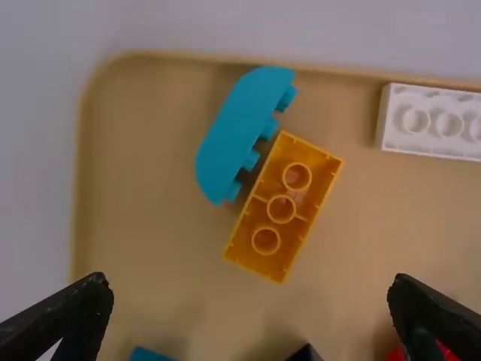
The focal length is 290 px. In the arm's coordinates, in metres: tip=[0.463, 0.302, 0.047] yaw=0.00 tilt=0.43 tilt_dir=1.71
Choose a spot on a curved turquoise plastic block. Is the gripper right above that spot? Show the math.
Curved turquoise plastic block: at (237, 135)
Spot straight below the gripper: (254, 253)
Gap right in the image ≈ -0.006 m
Gap up in the image ≈ 0.054 m
Image right, in the arm's axes = (cos(yaw), sin(yaw)) = (cos(0.00), sin(0.00)) = (1.000, 0.000)
Image up, in the arm's axes = (-sin(yaw), cos(yaw)) = (0.000, 1.000)
Move = gap right * image right + gap up * image up = -0.006 * (1.000, 0.000) + 0.054 * (0.000, 1.000) = (-0.006, 0.054) m
Goal = tip + move = (0.463, 0.302) + (-0.006, 0.054) = (0.457, 0.356) m
Distance to move = sqrt((-0.006)^2 + 0.054^2) = 0.054 m
Lined up (within 0.02 m)? 0.054 >= 0.02, so no
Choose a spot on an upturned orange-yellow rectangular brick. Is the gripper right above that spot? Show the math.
Upturned orange-yellow rectangular brick: at (282, 210)
Spot straight below the gripper: (254, 253)
Gap right in the image ≈ 0.013 m
Gap up in the image ≈ 0.021 m
Image right, in the arm's axes = (cos(yaw), sin(yaw)) = (cos(0.00), sin(0.00)) = (1.000, 0.000)
Image up, in the arm's axes = (-sin(yaw), cos(yaw)) = (0.000, 1.000)
Move = gap right * image right + gap up * image up = 0.013 * (1.000, 0.000) + 0.021 * (0.000, 1.000) = (0.013, 0.021) m
Goal = tip + move = (0.463, 0.302) + (0.013, 0.021) = (0.476, 0.323) m
Distance to move = sqrt(0.013^2 + 0.021^2) = 0.025 m
Lined up (within 0.02 m)? 0.025 >= 0.02, so no
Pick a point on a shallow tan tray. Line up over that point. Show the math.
Shallow tan tray: at (151, 195)
Spot straight below the gripper: (254, 253)
Gap right in the image ≈ -0.056 m
Gap up in the image ≈ 0.026 m
Image right, in the arm's axes = (cos(yaw), sin(yaw)) = (cos(0.00), sin(0.00)) = (1.000, 0.000)
Image up, in the arm's axes = (-sin(yaw), cos(yaw)) = (0.000, 1.000)
Move = gap right * image right + gap up * image up = -0.056 * (1.000, 0.000) + 0.026 * (0.000, 1.000) = (-0.056, 0.026) m
Goal = tip + move = (0.463, 0.302) + (-0.056, 0.026) = (0.407, 0.328) m
Distance to move = sqrt((-0.056)^2 + 0.026^2) = 0.062 m
Lined up already (within 0.02 m)? 0.062 >= 0.02, so no
